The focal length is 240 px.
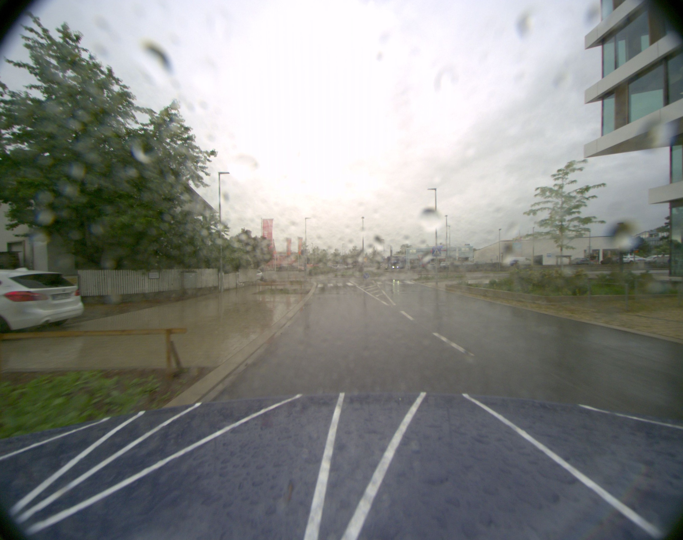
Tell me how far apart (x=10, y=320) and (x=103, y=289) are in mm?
7385

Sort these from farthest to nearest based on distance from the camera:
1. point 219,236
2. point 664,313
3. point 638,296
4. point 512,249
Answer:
1. point 512,249
2. point 219,236
3. point 638,296
4. point 664,313

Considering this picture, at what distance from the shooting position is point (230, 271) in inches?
805

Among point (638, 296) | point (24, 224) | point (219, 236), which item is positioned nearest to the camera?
point (638, 296)

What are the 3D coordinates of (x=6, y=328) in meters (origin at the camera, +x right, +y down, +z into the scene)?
(-7.05, 1.16, 5.02)

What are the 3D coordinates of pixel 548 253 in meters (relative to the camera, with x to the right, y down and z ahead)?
(49.88, -4.57, 58.15)

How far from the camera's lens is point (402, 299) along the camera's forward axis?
40.0ft

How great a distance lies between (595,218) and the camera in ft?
37.5

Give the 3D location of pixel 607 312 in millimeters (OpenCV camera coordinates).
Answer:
(8295, 1233, 7523)

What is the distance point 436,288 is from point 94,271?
19.4 metres

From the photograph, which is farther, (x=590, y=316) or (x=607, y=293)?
(x=607, y=293)

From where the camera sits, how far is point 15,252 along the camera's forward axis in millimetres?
12991

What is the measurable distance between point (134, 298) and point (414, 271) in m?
49.8

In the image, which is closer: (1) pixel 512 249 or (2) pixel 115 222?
(2) pixel 115 222

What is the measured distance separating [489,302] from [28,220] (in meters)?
20.8

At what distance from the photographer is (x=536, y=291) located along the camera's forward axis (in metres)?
10.0

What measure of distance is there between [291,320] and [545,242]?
72.2m

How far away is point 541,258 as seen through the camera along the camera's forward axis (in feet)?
154

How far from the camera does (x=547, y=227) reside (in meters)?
11.5

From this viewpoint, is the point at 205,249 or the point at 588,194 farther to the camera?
the point at 205,249

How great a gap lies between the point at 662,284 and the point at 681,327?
693cm

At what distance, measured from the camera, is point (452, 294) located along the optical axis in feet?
44.0

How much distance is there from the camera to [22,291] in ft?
17.2
